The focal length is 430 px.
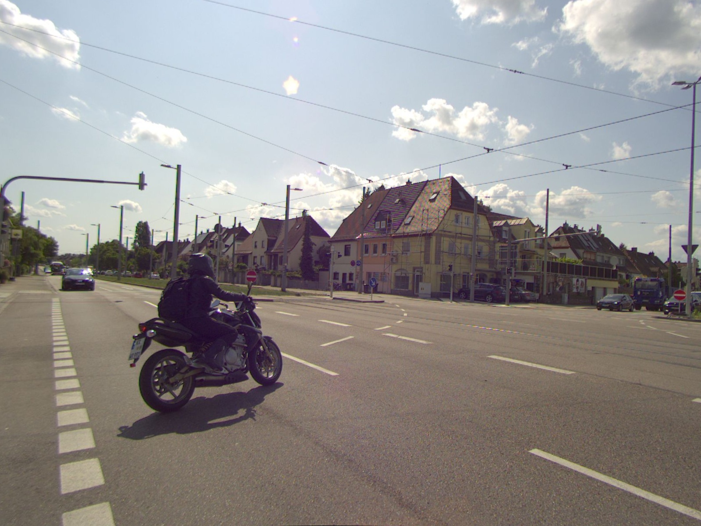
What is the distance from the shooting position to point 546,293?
44630 millimetres

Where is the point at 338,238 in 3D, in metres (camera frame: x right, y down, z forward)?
(-1.57, -3.10, 55.88)

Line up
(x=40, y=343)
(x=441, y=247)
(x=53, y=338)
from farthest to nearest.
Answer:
(x=441, y=247) → (x=53, y=338) → (x=40, y=343)

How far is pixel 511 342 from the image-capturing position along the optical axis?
31.9 feet

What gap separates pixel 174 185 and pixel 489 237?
3356 centimetres

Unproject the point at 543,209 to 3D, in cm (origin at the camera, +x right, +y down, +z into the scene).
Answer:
(1970, -529, 4500)

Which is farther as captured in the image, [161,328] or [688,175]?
[688,175]

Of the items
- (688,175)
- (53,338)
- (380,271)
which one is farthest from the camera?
(380,271)

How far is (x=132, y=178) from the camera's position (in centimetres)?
2177

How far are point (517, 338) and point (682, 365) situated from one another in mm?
3267

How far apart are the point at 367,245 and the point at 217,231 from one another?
27.9 metres

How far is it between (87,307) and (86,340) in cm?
683

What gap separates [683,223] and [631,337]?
67.1 ft

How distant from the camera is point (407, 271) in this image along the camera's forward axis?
4558cm

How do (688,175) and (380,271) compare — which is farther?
(380,271)

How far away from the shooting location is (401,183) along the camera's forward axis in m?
54.0

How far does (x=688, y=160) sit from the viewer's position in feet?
91.0

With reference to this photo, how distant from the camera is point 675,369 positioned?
7.53 meters

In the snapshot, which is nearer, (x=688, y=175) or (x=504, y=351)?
(x=504, y=351)

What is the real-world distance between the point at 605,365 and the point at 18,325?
1225 centimetres

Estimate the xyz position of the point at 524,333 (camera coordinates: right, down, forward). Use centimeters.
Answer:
(464, 182, 1175)

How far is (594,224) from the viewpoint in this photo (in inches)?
1265

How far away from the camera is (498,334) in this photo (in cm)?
1139
